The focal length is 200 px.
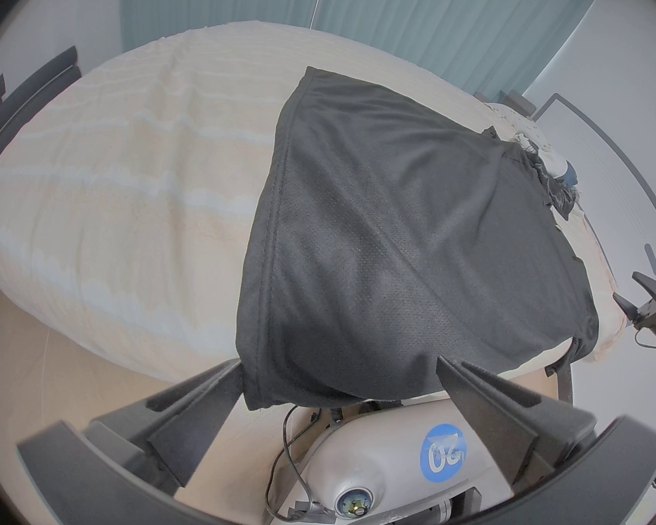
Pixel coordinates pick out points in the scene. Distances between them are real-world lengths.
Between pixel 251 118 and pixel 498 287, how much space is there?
27.2 centimetres

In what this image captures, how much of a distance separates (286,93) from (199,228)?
0.205 meters

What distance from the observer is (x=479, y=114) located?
0.540 metres

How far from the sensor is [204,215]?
0.353 feet

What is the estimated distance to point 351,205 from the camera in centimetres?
13.2

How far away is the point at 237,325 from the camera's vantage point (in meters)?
0.091

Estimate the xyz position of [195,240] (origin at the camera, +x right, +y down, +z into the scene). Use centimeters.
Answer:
(-7.3, -1.2, 10.0)

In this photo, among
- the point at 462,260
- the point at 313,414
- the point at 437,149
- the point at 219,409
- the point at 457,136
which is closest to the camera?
the point at 219,409

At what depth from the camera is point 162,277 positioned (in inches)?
3.48

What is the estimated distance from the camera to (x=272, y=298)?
0.099 metres

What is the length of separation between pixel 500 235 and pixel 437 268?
0.419 feet

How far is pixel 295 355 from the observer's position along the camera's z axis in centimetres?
9.2

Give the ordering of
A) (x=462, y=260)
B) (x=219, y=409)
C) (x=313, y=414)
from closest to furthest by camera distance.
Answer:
(x=219, y=409) → (x=462, y=260) → (x=313, y=414)

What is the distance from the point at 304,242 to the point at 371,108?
225mm

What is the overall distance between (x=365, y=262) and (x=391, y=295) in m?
0.024

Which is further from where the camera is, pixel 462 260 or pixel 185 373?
pixel 462 260

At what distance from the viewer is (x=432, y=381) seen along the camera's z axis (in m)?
0.102

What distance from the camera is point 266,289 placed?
0.325 feet

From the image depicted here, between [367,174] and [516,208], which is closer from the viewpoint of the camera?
[367,174]

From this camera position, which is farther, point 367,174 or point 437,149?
point 437,149

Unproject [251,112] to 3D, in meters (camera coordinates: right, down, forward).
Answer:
(-0.076, -0.144, 0.163)

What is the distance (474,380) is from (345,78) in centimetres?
39.9

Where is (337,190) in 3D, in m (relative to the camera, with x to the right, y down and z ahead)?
(0.006, -0.049, 0.135)
